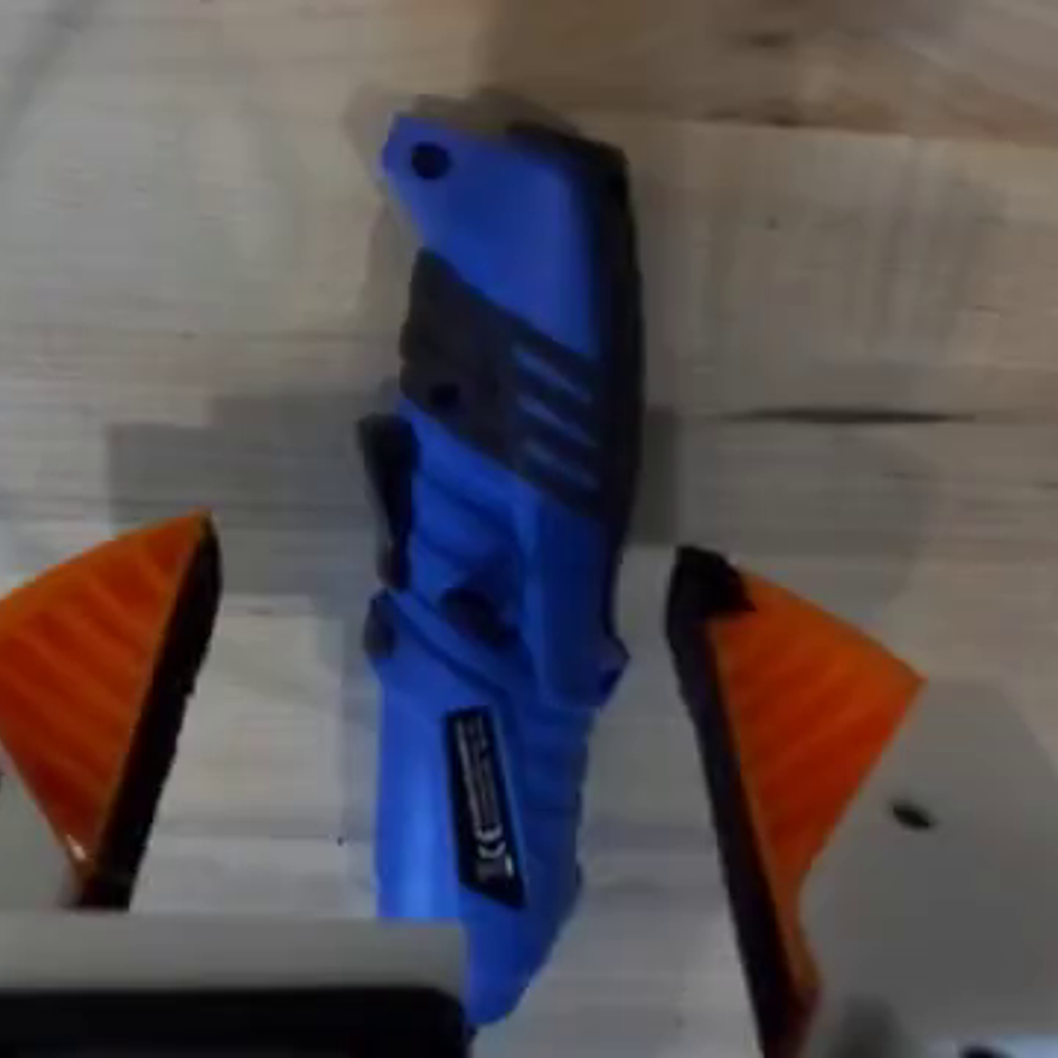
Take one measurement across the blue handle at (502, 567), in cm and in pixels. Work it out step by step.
Real size ≈ 4.7 cm
Endpoints: (380, 567), (618, 567)
Apparent size = 618 - 380 = 238 px
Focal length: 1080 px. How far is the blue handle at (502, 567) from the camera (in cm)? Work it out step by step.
Depth = focal length · real size / apparent size = 1080 · 4.7 / 238 = 21.3 cm
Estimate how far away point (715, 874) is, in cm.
28.6
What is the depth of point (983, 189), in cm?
21.8
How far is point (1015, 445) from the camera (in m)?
0.240
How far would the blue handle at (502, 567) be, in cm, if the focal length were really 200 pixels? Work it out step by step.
Depth = focal length · real size / apparent size = 200 · 4.7 / 238 = 3.9 cm
